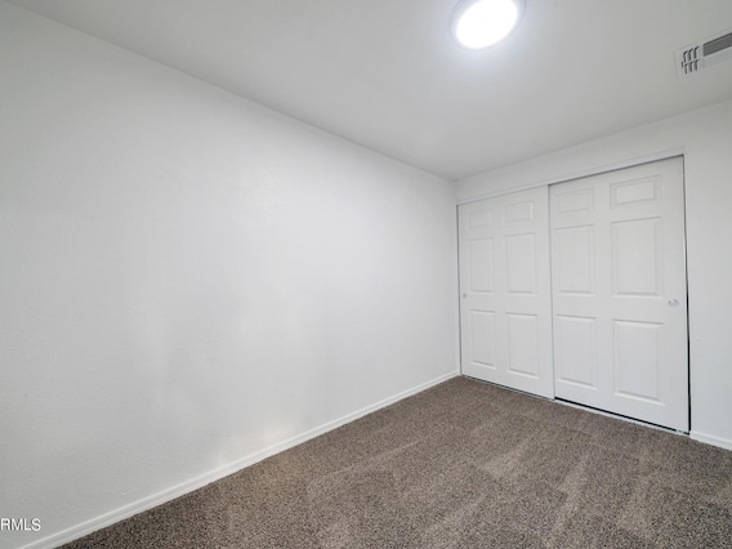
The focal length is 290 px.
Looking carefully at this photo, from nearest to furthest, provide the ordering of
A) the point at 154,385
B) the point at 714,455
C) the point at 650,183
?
the point at 154,385 → the point at 714,455 → the point at 650,183

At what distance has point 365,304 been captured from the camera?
2580 millimetres

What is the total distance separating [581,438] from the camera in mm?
2147

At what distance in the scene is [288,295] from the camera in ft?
6.84

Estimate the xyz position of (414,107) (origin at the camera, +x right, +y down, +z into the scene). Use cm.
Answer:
(34, -117, 202)

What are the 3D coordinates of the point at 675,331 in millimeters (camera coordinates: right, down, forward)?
(2353, 437, 2220)

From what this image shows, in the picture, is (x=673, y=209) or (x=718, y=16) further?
(x=673, y=209)

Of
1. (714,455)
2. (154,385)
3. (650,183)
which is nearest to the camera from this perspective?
(154,385)

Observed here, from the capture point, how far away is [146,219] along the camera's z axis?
154 centimetres

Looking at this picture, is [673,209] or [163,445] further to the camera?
[673,209]

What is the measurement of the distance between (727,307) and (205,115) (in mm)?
3675

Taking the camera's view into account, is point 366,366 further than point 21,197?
Yes

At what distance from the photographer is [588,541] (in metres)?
1.32

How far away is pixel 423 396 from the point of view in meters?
2.96

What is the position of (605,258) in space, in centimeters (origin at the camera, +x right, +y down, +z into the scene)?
(208, -14, 253)

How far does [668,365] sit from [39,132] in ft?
13.7

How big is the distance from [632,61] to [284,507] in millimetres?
3101

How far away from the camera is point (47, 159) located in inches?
51.3

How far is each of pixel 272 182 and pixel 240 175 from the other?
0.72 ft

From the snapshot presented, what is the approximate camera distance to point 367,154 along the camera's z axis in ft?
8.72

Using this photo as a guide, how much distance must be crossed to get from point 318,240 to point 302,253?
19 centimetres

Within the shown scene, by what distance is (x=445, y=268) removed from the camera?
11.3ft

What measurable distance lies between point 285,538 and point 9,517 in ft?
3.83
